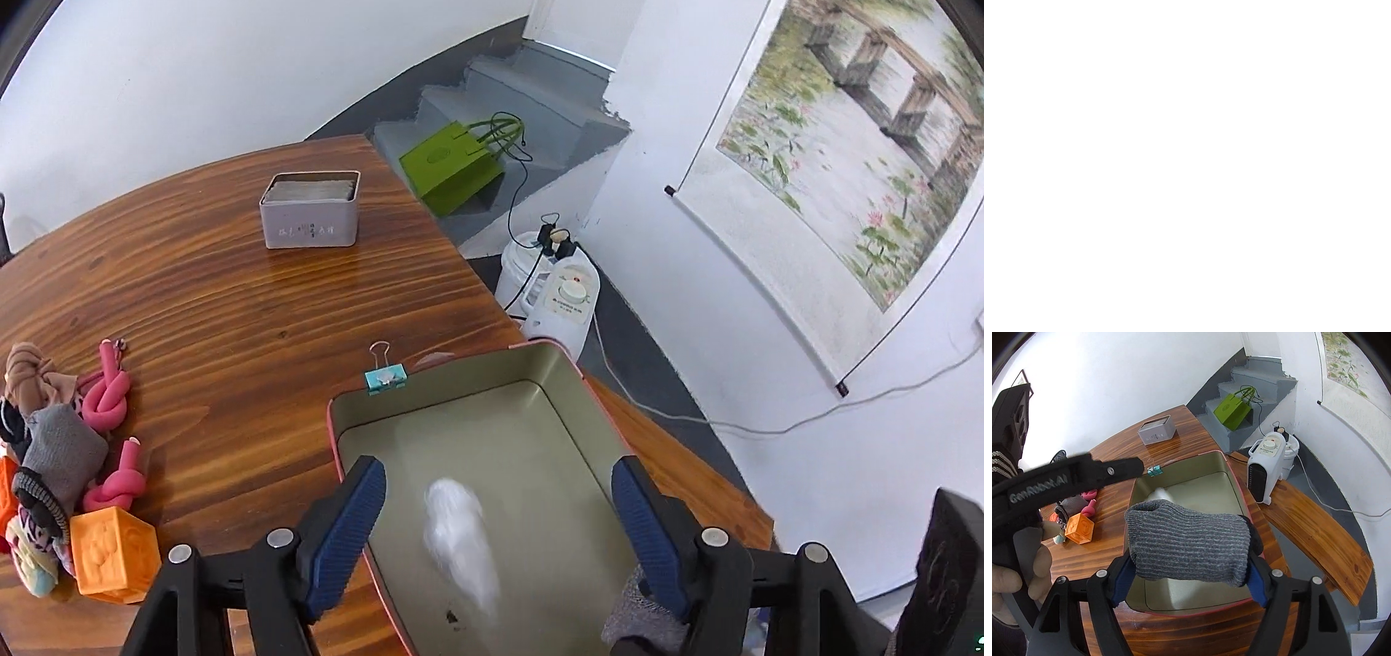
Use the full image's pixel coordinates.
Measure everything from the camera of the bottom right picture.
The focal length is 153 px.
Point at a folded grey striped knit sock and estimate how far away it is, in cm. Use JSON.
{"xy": [1189, 542], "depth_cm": 9.6}
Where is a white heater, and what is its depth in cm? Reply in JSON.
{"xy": [1265, 466], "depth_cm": 41.5}
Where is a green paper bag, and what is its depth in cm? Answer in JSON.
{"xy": [1232, 410], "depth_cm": 92.9}
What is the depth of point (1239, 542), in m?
0.095
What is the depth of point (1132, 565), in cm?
9.6
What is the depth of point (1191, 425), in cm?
49.0
